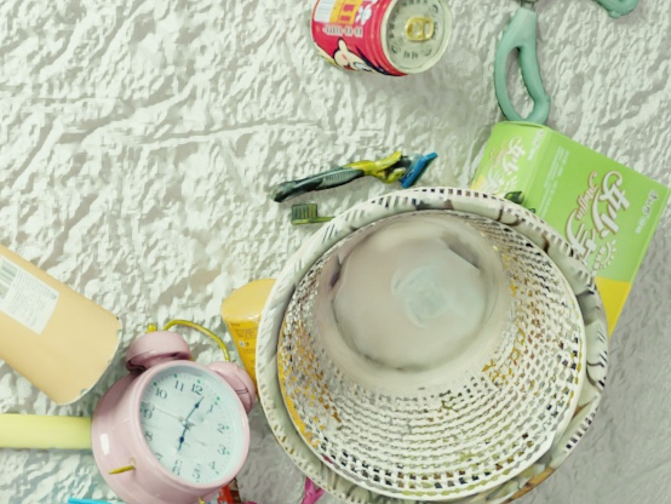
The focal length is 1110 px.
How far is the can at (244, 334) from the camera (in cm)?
90.0
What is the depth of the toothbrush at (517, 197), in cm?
88.2
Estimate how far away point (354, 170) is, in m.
0.877
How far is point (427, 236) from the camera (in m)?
0.891
